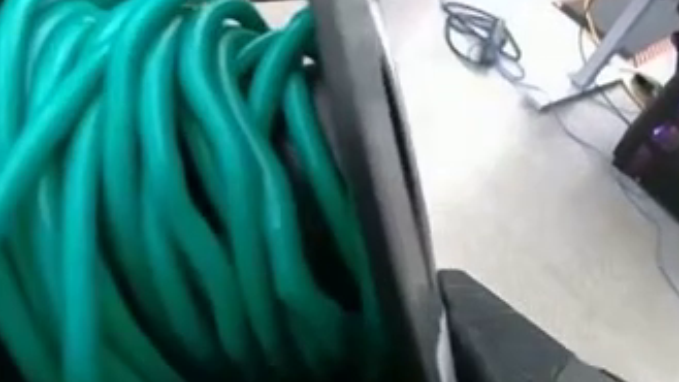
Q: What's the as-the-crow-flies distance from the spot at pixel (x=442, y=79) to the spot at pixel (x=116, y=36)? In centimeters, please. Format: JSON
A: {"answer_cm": 218.7}
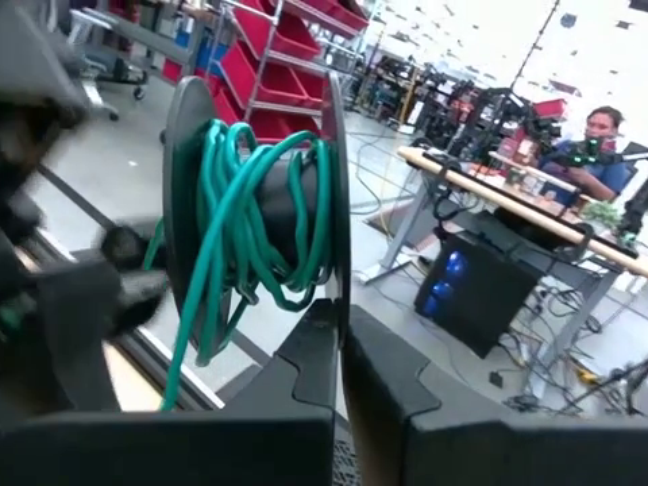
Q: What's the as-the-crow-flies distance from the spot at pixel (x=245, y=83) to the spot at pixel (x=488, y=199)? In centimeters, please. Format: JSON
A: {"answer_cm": 170.0}
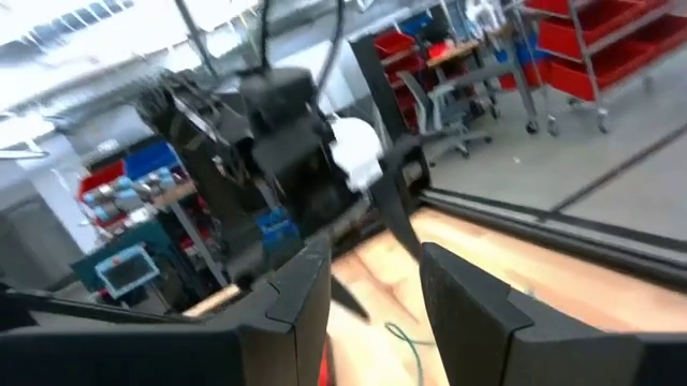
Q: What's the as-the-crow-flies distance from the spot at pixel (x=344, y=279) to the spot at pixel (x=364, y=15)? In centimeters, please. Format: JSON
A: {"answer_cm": 534.3}
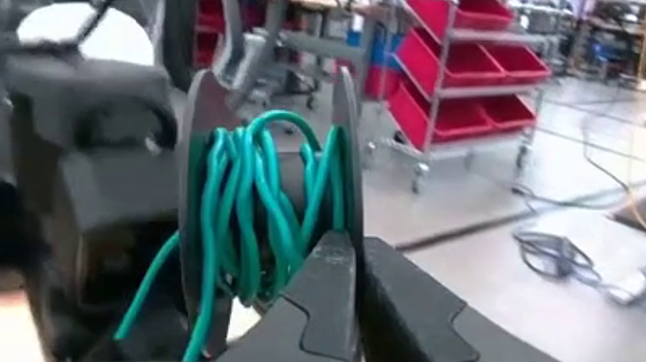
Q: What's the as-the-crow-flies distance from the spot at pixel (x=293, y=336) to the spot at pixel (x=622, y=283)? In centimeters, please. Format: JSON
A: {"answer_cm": 263.9}
